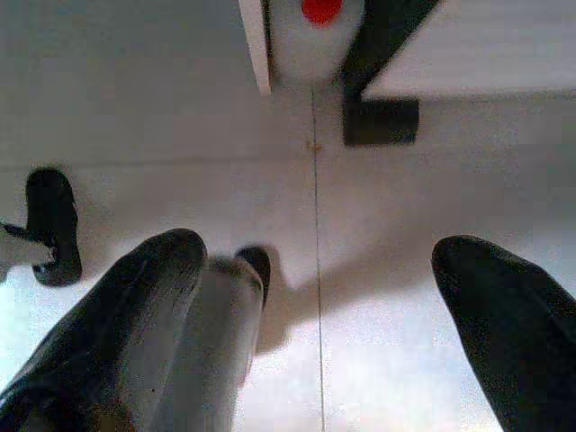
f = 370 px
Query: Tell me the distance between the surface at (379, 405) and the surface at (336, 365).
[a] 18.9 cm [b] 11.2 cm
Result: b
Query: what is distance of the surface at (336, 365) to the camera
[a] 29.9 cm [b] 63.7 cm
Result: b
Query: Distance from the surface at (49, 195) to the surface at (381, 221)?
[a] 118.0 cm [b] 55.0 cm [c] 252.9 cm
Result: b
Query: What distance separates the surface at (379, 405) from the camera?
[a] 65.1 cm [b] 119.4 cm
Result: a
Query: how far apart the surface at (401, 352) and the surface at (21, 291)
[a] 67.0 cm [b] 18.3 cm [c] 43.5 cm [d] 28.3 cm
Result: a
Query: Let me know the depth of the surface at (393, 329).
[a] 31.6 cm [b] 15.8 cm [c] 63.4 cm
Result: c
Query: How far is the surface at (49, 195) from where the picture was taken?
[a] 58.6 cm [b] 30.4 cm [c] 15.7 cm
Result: a
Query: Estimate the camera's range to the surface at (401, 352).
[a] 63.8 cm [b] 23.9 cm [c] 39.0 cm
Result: a
